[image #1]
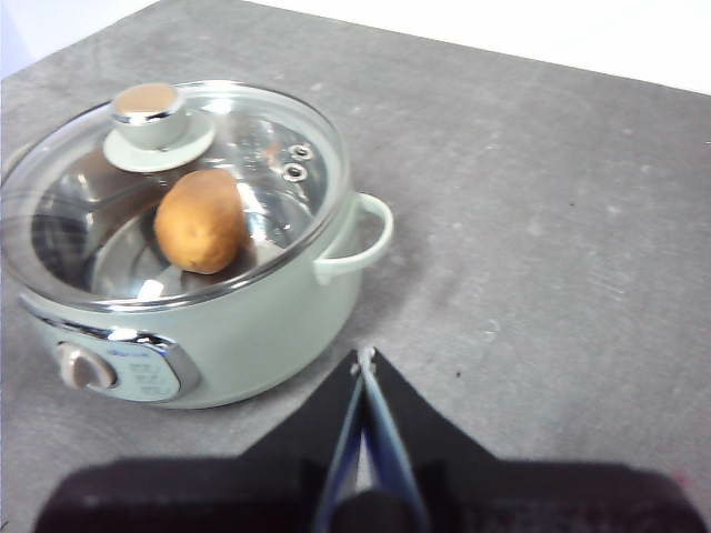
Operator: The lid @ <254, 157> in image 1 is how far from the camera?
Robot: 43.3 cm
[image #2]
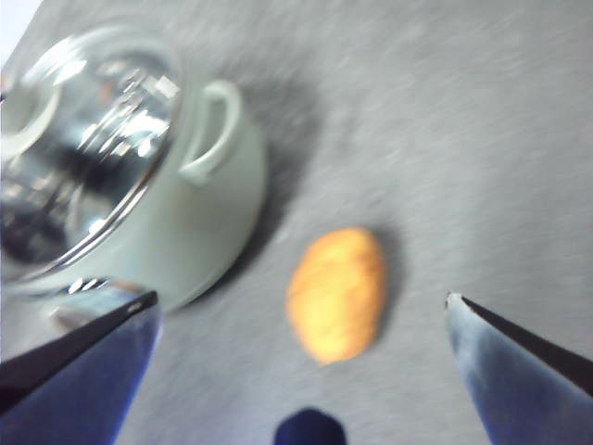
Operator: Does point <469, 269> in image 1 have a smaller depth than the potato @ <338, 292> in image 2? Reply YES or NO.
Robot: NO
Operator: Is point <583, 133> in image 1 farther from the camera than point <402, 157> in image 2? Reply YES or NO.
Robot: YES
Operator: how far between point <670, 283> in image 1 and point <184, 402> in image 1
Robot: 40.7 cm
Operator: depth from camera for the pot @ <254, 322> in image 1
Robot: 30.5 cm
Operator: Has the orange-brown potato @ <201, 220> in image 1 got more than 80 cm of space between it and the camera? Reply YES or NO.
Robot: NO
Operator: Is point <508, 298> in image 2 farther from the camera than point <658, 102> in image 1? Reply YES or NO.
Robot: NO
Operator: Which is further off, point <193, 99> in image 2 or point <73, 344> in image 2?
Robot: point <193, 99> in image 2
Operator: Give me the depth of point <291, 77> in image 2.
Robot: 44.8 cm
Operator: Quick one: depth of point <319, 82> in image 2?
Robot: 42.8 cm
